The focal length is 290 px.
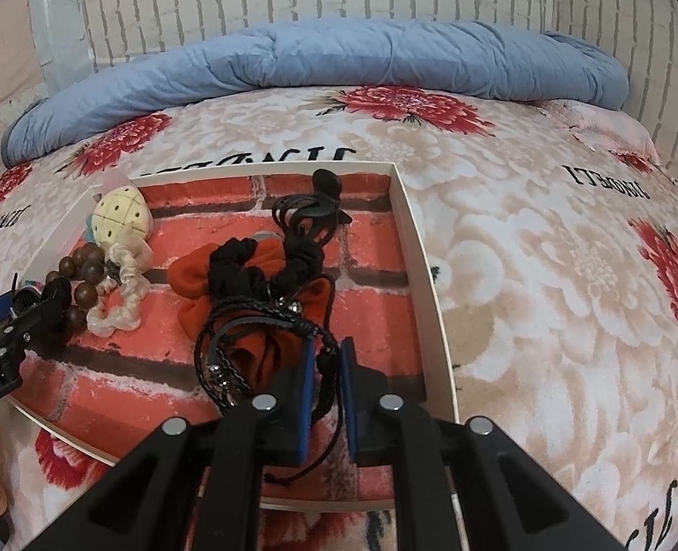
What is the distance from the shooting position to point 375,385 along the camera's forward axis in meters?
0.09

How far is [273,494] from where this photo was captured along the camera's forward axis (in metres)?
0.11

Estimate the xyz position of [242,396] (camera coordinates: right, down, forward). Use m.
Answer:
(-0.046, 0.058, 0.127)

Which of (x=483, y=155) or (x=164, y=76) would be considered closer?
(x=483, y=155)

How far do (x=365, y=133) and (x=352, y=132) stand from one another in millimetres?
18

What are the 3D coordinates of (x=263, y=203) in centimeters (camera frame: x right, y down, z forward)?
(-6.7, -6.4, 25.0)

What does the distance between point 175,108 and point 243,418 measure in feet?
2.29

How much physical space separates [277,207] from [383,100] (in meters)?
0.38

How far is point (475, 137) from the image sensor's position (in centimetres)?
35.3

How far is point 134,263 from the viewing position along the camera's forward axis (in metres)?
0.15

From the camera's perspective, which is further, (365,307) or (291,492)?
(365,307)

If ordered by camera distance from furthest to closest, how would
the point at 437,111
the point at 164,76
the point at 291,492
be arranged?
the point at 164,76 > the point at 437,111 > the point at 291,492

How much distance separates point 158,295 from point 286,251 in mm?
108

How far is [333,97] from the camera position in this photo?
1.552ft

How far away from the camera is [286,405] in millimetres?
79

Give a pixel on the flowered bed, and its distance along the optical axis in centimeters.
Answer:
[539, 266], 19.7 centimeters

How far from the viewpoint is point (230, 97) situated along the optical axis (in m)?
0.52

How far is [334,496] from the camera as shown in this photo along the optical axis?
110 millimetres
